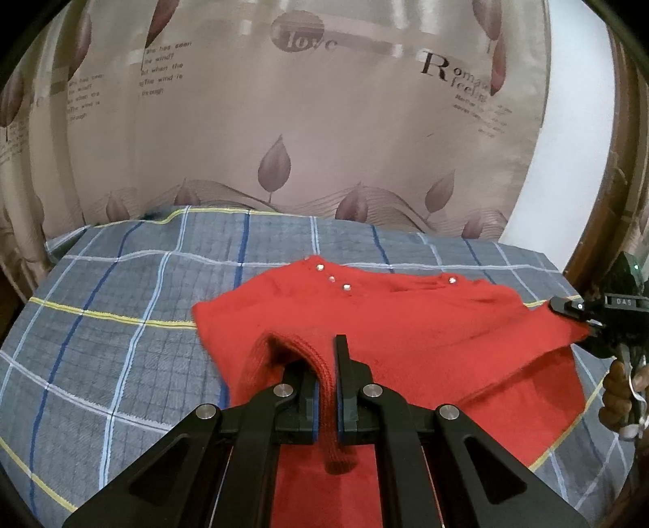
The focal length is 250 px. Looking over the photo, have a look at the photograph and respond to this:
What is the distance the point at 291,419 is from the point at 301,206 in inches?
15.17

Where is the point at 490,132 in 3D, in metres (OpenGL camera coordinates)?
(0.301, 0.256, -0.326)

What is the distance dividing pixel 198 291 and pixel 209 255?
7.3 cm

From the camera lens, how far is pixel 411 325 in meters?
0.240

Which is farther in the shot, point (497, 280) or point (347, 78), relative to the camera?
point (497, 280)

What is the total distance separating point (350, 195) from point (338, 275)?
0.169 metres

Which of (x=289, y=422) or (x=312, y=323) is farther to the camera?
(x=312, y=323)

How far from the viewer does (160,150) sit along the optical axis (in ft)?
0.969

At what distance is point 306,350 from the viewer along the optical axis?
0.098 meters

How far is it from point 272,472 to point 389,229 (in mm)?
427

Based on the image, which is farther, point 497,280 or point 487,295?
point 497,280

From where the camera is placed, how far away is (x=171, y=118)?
0.265 metres

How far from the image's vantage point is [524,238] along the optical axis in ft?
1.664

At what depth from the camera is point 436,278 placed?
0.325 metres

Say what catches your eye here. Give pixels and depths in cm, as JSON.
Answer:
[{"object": "plaid blanket", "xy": [121, 292], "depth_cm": 23.3}, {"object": "red sweater", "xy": [405, 325], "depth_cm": 24.0}]

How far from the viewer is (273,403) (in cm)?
7.2

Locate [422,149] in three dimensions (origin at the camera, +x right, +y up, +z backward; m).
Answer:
(0.156, 0.199, -0.345)

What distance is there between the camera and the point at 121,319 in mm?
204
